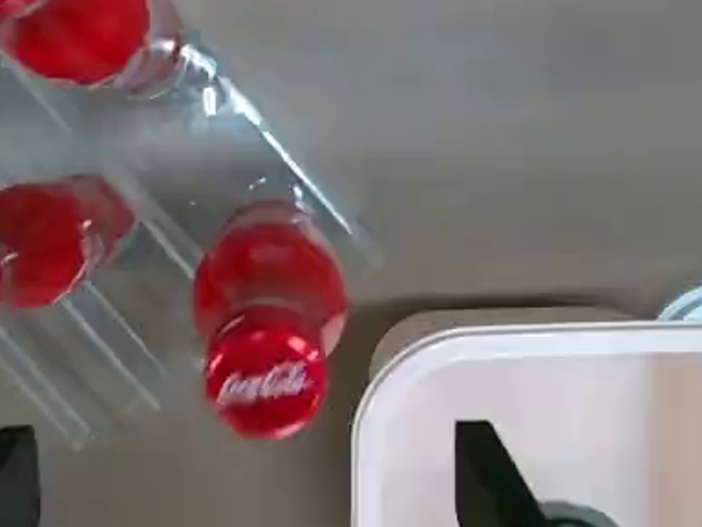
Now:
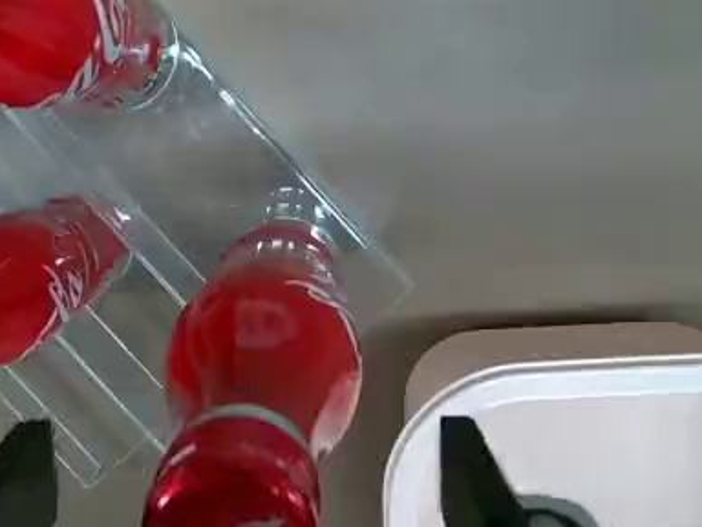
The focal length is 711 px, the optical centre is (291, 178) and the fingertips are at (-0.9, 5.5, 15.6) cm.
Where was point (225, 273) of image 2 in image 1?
[232, 230]
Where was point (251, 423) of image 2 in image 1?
[275, 308]
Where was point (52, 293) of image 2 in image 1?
[82, 248]
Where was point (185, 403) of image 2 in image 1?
[212, 318]
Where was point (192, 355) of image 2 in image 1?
[216, 281]
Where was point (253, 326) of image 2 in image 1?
[267, 251]
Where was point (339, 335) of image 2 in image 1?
[332, 274]
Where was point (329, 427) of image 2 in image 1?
[328, 330]
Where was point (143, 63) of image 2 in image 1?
[168, 58]
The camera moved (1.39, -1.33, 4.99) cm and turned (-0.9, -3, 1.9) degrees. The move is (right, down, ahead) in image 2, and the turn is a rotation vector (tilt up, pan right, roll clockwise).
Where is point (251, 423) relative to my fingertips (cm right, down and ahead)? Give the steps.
Same point in image 1: (275, 308)
Lens distortion: small
Corrected for the turn = (275, 308) rotated by (0.9, 3, -1.9) degrees = (316, 296)
Disparity in y = 296 - 423 = -127 px
Pixels from centre = 296 - 178 = 118 px
Depth = (focal length * move down - pixels from centre * move ahead) / disparity = (711 * (-1.33) - 118 * 4.99) / (-127) = (-945.63 - 588.82) / (-127) = -1534.45 / (-127) = 12.1 cm
Right of the camera = (x - centre x) * depth / focal length = (251 - 291) * 12.1 / 711 = -0.7 cm
Down from the camera = (y - centre y) * depth / focal length = (423 - 178) * 12.1 / 711 = 4.2 cm
From the fingertips = (right, down, depth) - fingertips = (-0.7, 4.2, 12.1) - (-0.9, 5.5, 15.6) = (0.2, -1.3, -3.5) cm
Between the fingers? maybe
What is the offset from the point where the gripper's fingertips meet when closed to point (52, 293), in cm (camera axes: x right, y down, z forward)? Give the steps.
Same point in image 1: (82, 248)
Lens distortion: small
Corrected for the turn = (82, 248) rotated by (0.9, 3, -1.9) degrees = (124, 242)
Disparity in x = 124 - 52 = 72 px
Pixels from centre = 124 - 291 = -167 px
Depth = (focal length * move right - pixels from centre * move ahead) / disparity = (711 * 1.39 - (-167) * 4.99) / 72 = (988.29 - (-833.33)) / 72 = 1821.62 / 72 = 25.3 cm
Right of the camera = (x - centre x) * depth / focal length = (52 - 291) * 25.3 / 711 = -8.5 cm
Down from the camera = (y - centre y) * depth / focal length = (293 - 178) * 25.3 / 711 = 4.1 cm
From the fingertips = (right, down, depth) - fingertips = (-8.5, 4.1, 25.3) - (-0.9, 5.5, 15.6) = (-7.6, -1.4, 9.7) cm
Between the fingers? no
